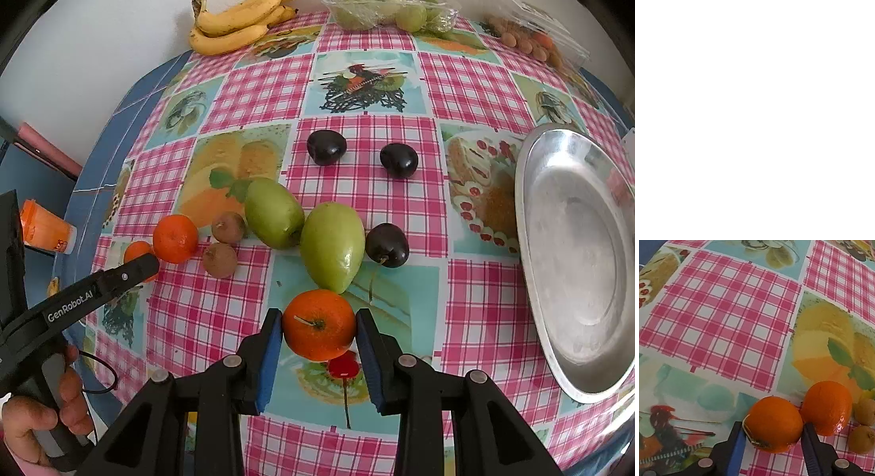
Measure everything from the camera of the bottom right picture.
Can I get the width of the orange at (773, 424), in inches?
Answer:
About 1.3 in across.
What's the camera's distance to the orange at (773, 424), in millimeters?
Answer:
About 100 mm from the camera.
